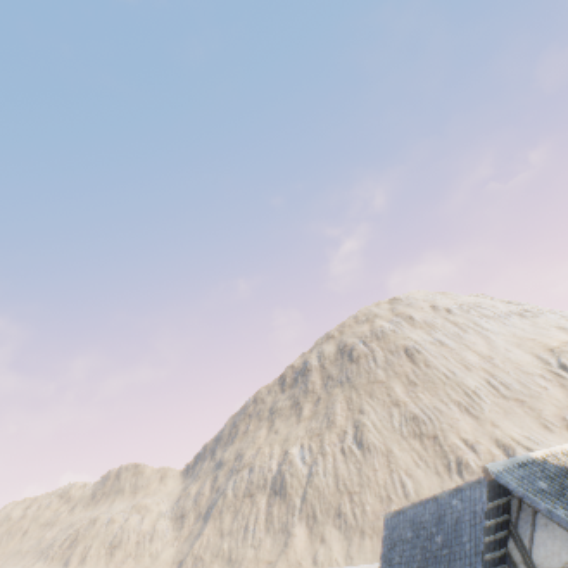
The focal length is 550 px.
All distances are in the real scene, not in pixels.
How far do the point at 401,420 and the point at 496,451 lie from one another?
48.9ft

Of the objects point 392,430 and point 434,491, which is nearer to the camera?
point 434,491

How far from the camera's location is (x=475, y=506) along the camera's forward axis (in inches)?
686

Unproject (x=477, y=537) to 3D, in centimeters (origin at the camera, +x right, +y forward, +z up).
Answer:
(512, 1675, -700)

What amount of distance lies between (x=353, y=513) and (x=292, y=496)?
37.2 ft

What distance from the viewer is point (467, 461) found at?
233 feet

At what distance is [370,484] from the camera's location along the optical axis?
7496cm

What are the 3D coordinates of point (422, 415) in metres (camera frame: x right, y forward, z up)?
(18.43, 83.17, -18.37)

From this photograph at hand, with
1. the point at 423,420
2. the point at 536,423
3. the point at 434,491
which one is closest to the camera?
the point at 434,491

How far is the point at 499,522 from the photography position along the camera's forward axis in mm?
14375

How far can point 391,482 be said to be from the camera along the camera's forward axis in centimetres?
7357

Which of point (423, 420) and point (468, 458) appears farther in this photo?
point (423, 420)

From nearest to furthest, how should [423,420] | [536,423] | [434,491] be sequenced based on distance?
[434,491], [536,423], [423,420]

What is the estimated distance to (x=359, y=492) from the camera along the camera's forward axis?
74.5 meters

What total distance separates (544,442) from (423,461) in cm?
1384

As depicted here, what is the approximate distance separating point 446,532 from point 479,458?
57.7 meters

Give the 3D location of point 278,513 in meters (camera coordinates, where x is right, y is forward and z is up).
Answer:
(-1.61, 78.89, -31.60)

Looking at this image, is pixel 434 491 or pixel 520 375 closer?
pixel 434 491

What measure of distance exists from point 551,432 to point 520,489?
66487 millimetres

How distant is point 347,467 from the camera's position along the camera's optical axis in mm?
79895

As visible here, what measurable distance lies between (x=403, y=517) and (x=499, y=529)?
20.4 ft

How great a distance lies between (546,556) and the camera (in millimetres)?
13836

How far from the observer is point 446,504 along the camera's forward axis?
1857 cm
